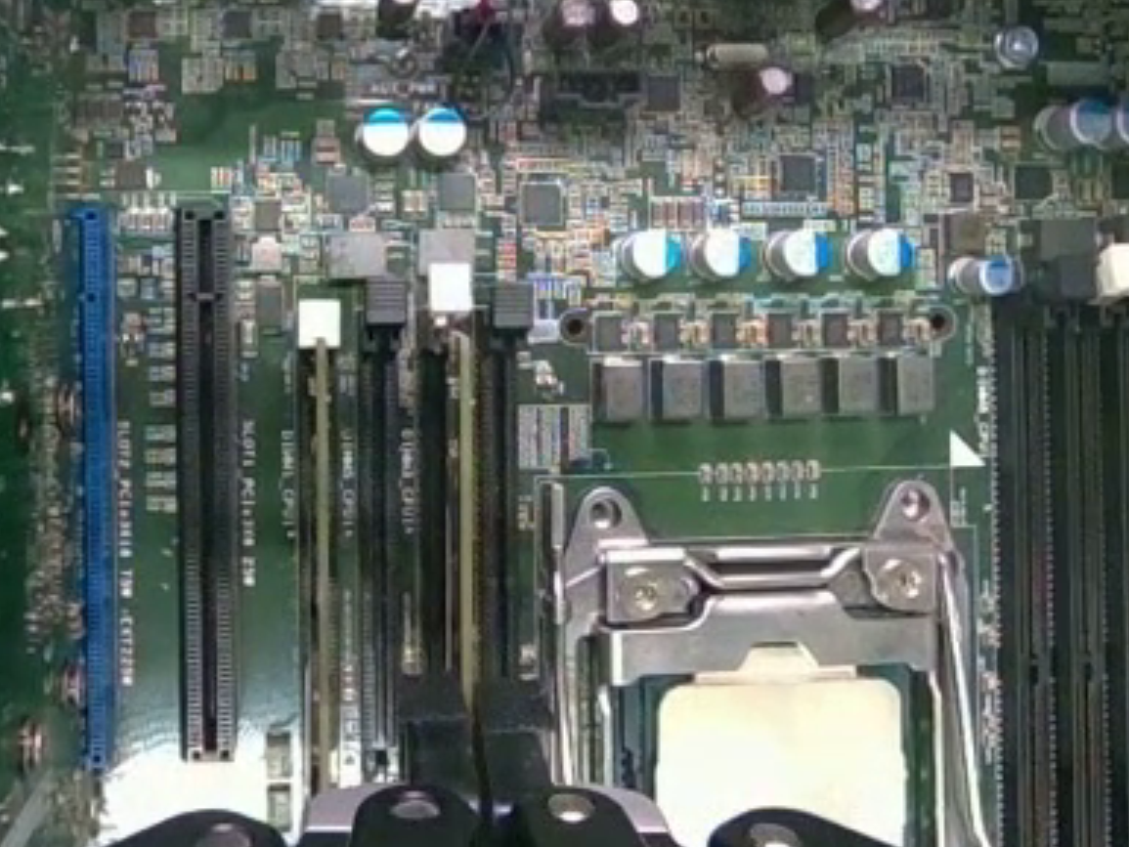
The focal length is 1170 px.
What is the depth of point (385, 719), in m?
0.19
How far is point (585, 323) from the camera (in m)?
0.20
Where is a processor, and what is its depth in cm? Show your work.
Location: (781, 751)
Opposite edges: (659, 753), (905, 742)
Span in pixels = √((905 - 659)² + (753 - 742)²) = 246 px
True span ≈ 4.3 cm
Depth = focal length × true span / span in pixels = 1170 × 4.3 / 246 = 20.5 cm
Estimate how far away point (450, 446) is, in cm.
19.6
